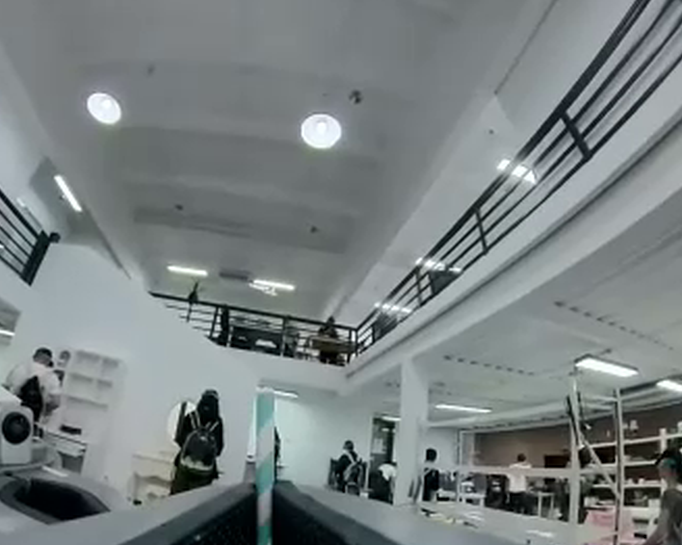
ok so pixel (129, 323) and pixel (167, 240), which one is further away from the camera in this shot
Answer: pixel (167, 240)
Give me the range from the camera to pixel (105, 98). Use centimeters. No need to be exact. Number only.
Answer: 334
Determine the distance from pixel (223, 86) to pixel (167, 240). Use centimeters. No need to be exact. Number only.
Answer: 456
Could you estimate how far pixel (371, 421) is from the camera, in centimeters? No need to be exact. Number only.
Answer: 658
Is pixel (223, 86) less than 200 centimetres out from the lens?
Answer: no
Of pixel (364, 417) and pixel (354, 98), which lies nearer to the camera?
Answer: pixel (354, 98)
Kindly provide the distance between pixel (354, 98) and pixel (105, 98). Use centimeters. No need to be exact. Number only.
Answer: 350
